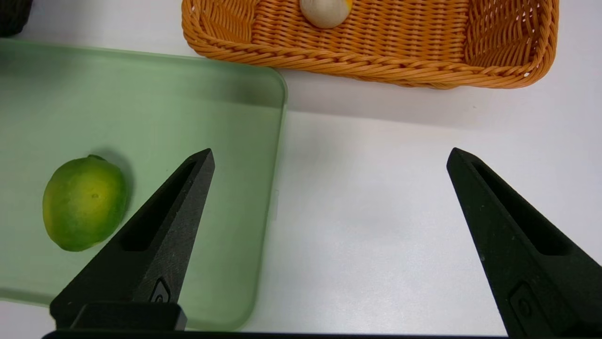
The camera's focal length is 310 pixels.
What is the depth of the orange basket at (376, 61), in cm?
24.1
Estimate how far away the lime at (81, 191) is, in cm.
27.8
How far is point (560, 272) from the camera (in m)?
0.066
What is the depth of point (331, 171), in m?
0.313
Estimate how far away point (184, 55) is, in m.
0.340
